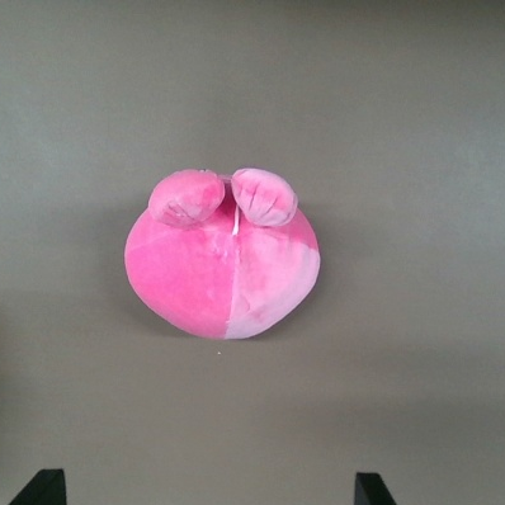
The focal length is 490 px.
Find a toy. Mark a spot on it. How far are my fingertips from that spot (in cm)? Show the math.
Where the fingertips would meet: at (215, 485), depth ≈ 16.4 cm
Toy: at (223, 267), depth ≈ 40.7 cm
Ahead = object depth − fingertip depth = 40.7 − 16.4 = 24.3 cm
Right of the fingertips ≈ -0.9 cm
Down from the fingertips ≈ -9.2 cm
Total distance = √(ahead² + right² + down²) = √(24.3² + (-0.9)² + (-9.2)²) = 26.0 cm
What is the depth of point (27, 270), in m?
0.545
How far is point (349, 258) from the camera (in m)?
0.553
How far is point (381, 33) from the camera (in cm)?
51.7
